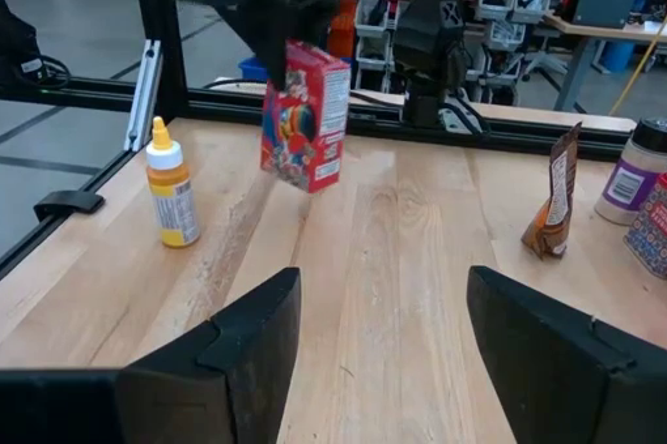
Operator: Does the dark-capped shaker lie within pixel columns width / 2 to width?
Robot: Yes.
Operator: Suppose the camera were aimed squarely at the orange-yellow squeeze bottle at x=171, y=190. Which way, left or right, should it pan to center the dark-capped shaker?
Robot: Right.
